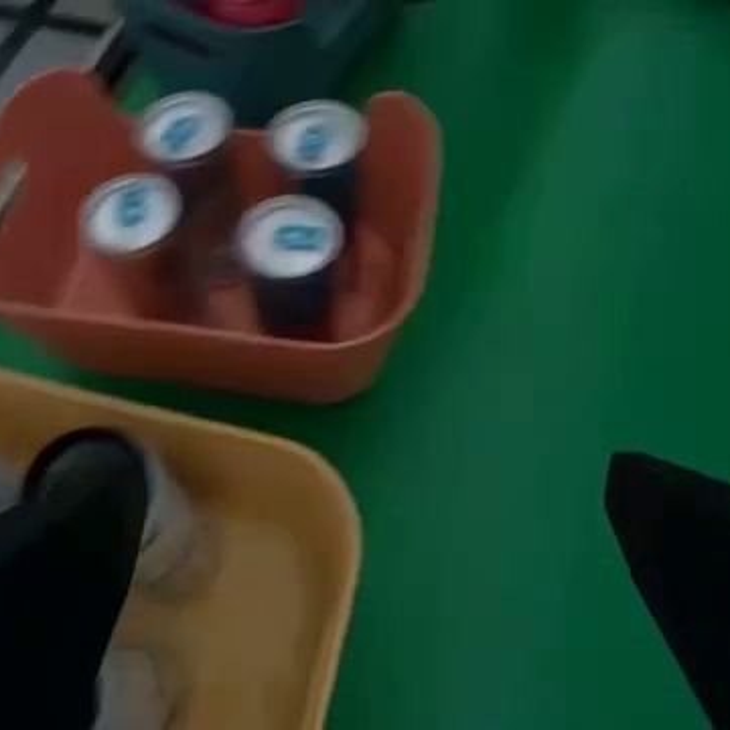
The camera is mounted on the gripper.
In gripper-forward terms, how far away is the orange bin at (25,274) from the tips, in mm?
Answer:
~346 millimeters
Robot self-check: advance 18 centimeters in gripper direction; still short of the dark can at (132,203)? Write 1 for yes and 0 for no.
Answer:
1
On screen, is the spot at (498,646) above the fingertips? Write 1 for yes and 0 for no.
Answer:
0
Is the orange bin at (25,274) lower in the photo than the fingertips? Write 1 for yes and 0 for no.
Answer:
0
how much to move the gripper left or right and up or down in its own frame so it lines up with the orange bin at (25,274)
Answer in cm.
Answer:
21 centimeters to the left / 4 centimeters down
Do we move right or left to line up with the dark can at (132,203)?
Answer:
left
